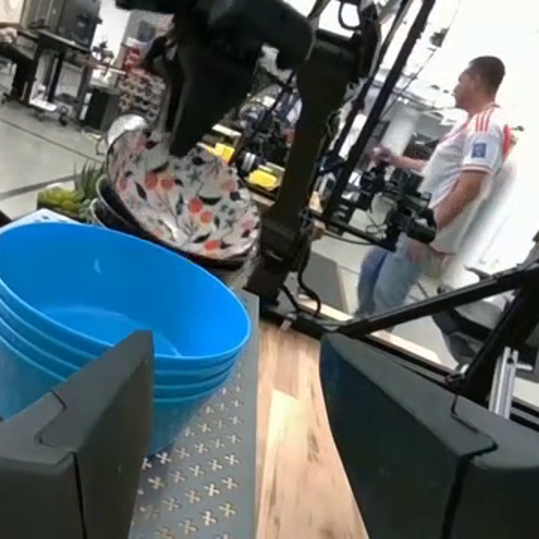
### Does the plain blue mini bowl seen at 65,351 appear on the left or right relative to the tool tip?
left

### Going 3.5cm along the direction the fingers point: short of the plain blue mini bowl seen at 65,351 still? Answer yes or no.
yes

